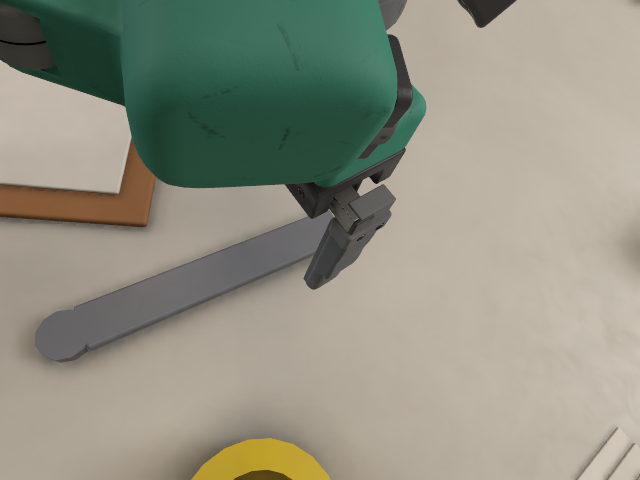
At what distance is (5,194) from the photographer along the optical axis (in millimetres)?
332

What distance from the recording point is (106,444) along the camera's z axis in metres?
0.280

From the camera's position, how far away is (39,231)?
333 millimetres

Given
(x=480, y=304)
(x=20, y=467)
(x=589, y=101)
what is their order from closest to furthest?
(x=20, y=467)
(x=480, y=304)
(x=589, y=101)

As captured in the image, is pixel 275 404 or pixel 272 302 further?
pixel 272 302

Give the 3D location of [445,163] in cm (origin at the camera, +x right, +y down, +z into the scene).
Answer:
(13.5, -8.2, 45.1)

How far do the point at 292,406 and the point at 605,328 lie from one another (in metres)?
0.308

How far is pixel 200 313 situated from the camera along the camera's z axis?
33.0 cm

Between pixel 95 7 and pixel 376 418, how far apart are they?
313 mm

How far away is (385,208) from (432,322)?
220 mm

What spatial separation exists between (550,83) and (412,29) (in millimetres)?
195

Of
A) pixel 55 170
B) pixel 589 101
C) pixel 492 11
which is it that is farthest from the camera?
pixel 589 101

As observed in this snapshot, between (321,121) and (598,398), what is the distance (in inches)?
15.74

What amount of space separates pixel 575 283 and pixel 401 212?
187mm

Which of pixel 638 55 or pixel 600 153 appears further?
pixel 638 55

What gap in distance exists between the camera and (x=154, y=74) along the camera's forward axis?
78mm

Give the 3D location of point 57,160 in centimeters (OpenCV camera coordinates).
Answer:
(-21.9, -6.6, 34.9)

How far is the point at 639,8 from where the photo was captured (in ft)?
2.248

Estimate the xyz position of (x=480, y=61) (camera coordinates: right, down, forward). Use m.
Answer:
(0.207, -0.230, 0.541)

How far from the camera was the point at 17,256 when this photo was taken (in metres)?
0.321

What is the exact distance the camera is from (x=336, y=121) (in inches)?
3.84

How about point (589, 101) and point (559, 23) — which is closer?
point (589, 101)

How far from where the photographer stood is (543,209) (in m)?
0.451
